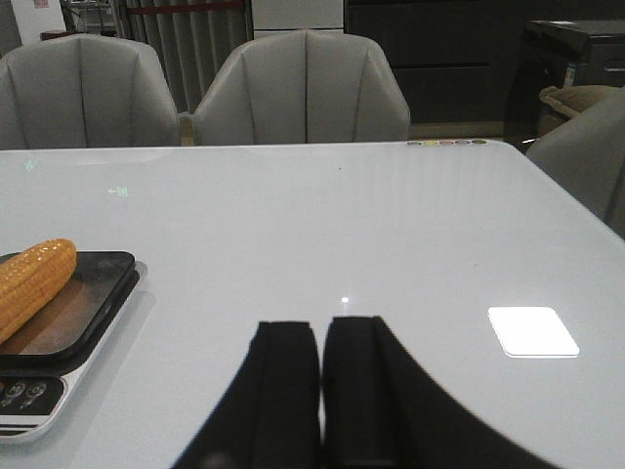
Depth estimate for pixel (276, 295), please. I need it in centimetres. Leave out the unit. 45.1
Would you say pixel (568, 56) sits under 110 centimetres away from the camera? Answer yes or no. no
How long would a straight line from pixel (563, 47) to pixel (568, 56) be, in centimetres? Leave out the unit. 7.0
Need the closer of pixel (319, 113) and pixel (456, 230) to the camera. pixel (456, 230)
What is the distance between the camera and pixel (88, 123), in centimetres? Leave out the unit. 115.2
